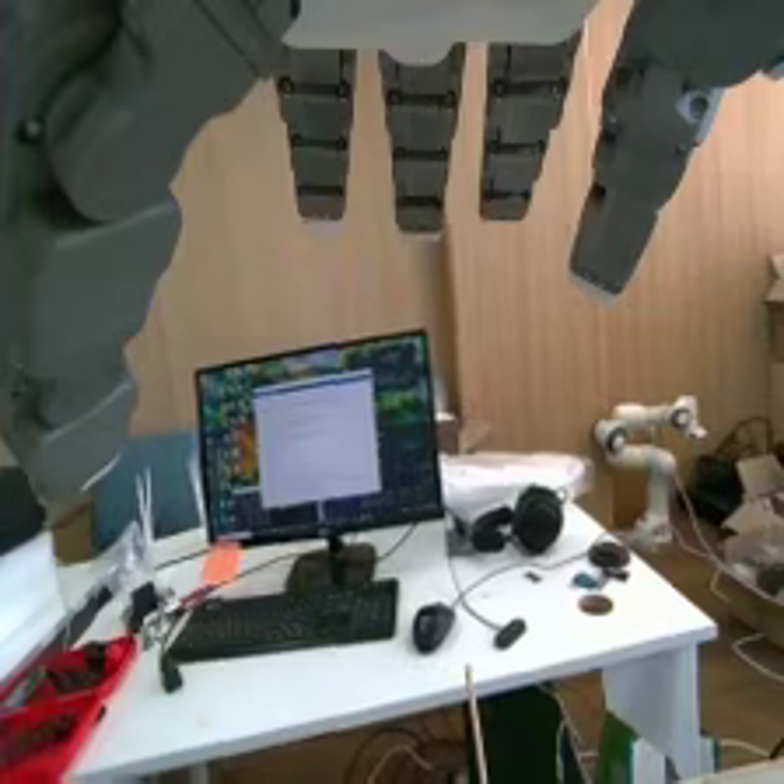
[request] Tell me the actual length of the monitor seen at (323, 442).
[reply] 54.6 cm.
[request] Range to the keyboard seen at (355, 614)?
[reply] 92.9 cm.
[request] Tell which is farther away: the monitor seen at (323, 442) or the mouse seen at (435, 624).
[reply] The monitor.
